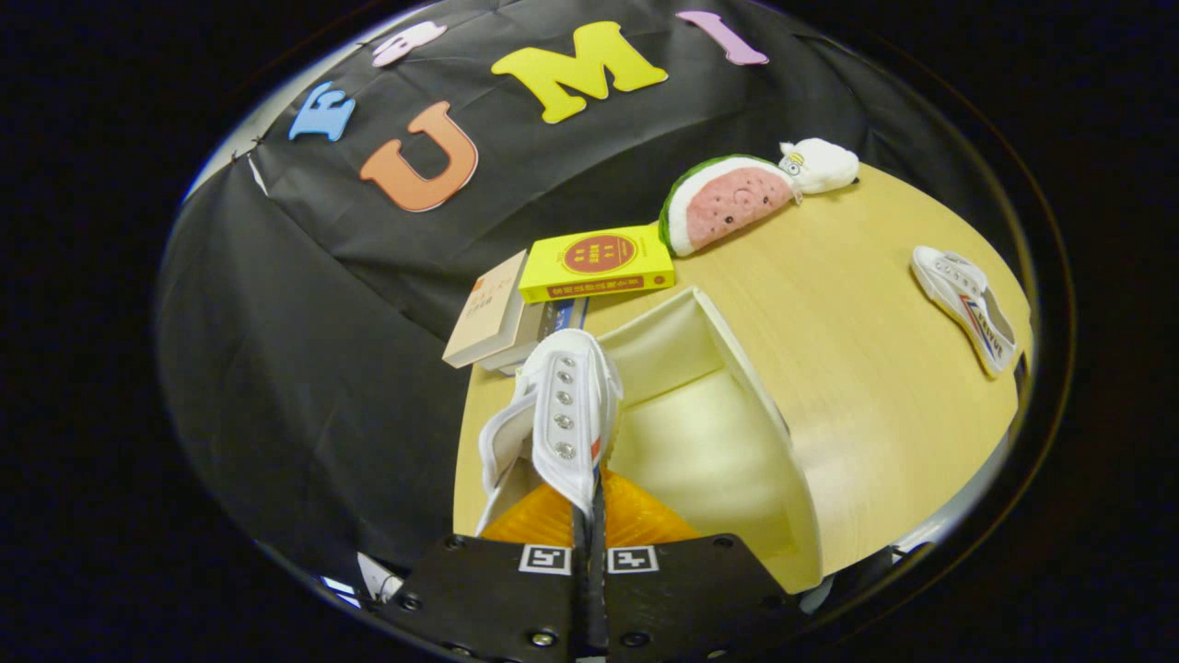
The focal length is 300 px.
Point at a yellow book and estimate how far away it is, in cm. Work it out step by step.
Position in the image: (591, 263)
Edges: (524, 271), (669, 255)
Size in pixels = √((669 − 524)² + (271 − 255)²) = 146 px
Real size ≈ 26.0 cm
Depth = focal length × real size ÷ size in pixels = 300 × 26.0 ÷ 146 = 53.4 cm
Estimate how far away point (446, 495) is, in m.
0.722
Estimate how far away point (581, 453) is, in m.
0.123
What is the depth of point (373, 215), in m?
0.589
